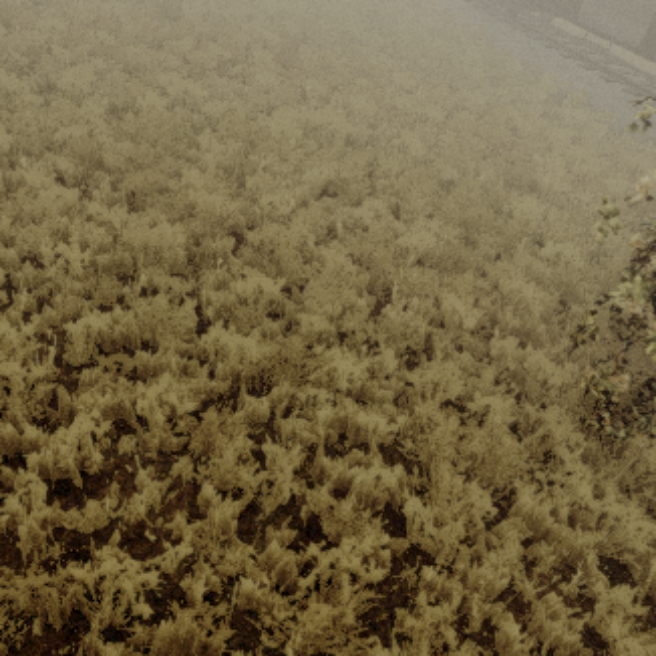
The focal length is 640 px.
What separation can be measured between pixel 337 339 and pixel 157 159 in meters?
4.17

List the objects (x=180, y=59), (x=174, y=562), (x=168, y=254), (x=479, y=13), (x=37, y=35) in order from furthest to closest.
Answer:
(x=479, y=13) > (x=180, y=59) > (x=37, y=35) > (x=168, y=254) > (x=174, y=562)

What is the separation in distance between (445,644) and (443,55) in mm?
16079

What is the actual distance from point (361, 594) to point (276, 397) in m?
2.10

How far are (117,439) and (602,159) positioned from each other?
11.9 meters

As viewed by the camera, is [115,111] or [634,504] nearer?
[634,504]

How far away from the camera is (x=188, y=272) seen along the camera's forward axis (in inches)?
315

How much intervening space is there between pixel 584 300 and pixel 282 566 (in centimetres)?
625

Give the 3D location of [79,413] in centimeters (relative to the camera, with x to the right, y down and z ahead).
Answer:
(-205, 67, 532)

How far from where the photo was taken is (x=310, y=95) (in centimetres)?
1343

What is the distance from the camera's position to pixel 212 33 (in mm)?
15194

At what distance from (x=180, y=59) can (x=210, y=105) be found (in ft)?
11.3

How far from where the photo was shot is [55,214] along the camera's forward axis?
7771mm

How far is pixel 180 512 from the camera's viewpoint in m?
5.46

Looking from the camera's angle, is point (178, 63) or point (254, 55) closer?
point (178, 63)

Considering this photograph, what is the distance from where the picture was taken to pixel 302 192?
9685 millimetres

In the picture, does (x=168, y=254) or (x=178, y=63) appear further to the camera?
(x=178, y=63)

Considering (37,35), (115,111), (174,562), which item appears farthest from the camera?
(37,35)

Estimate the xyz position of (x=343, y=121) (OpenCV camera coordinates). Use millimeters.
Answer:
(263, -3844, 11534)

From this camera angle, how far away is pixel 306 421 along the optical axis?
6.35m

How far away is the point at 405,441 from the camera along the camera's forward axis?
6697mm

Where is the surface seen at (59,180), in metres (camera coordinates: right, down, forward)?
(-3.97, -2.21, 9.14)

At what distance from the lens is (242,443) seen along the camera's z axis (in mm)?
5823
